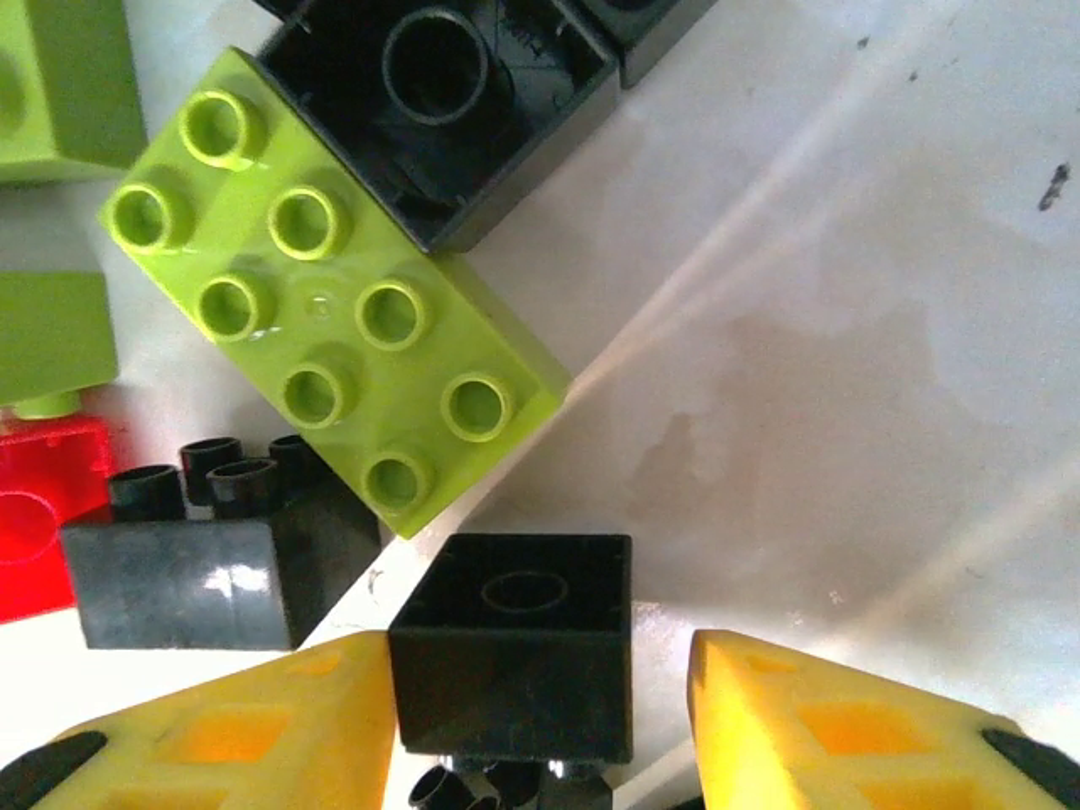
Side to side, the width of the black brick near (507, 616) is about 3.0 centimetres.
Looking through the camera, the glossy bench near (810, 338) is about 10.1 centimetres away.
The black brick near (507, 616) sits 8.6 centimetres from the camera.
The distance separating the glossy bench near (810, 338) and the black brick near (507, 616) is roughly 6.1 centimetres.
